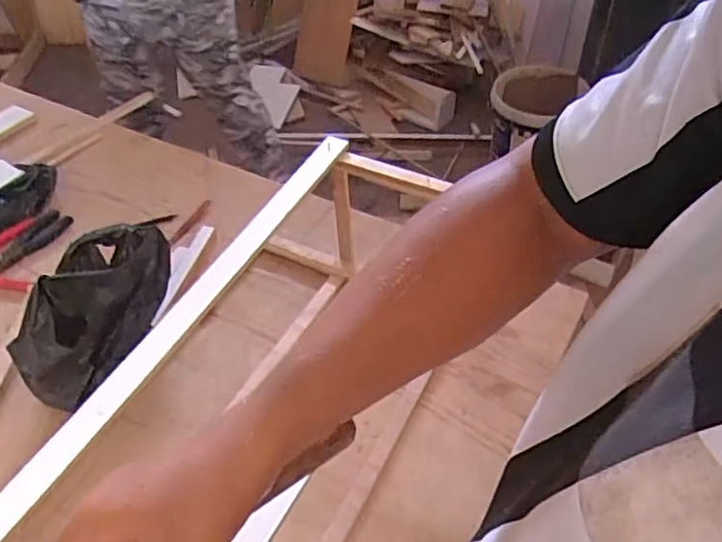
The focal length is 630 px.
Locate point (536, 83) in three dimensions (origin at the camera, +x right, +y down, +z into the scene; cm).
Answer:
(58.3, -62.3, 208.1)

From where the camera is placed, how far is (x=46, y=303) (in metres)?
0.728

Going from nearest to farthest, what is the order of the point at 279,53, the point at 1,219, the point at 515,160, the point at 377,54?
the point at 515,160 < the point at 1,219 < the point at 377,54 < the point at 279,53

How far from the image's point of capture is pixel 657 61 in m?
0.306

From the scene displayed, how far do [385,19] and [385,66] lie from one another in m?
0.164

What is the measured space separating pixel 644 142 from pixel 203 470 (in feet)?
0.929

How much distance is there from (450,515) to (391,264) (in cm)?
42.2

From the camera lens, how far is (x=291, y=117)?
8.367ft

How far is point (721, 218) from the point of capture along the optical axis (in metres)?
0.271

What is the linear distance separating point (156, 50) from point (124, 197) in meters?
0.782

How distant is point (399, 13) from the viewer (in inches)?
90.56

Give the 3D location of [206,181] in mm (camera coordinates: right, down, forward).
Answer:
(-265, -153, 1097)

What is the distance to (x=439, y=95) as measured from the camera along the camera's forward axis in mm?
2401

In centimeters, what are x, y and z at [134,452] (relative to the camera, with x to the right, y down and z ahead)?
(-27.3, 22.0, 77.7)

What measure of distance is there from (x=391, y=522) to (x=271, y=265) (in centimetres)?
41.8

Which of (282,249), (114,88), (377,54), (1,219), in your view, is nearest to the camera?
(282,249)

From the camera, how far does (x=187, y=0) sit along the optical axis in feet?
5.334

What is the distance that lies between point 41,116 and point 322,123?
4.587 feet

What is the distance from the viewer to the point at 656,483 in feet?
0.889

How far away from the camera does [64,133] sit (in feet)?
4.142

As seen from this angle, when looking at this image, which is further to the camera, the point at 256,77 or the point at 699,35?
the point at 256,77

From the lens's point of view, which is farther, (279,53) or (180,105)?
(279,53)

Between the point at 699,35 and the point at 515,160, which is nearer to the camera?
the point at 699,35
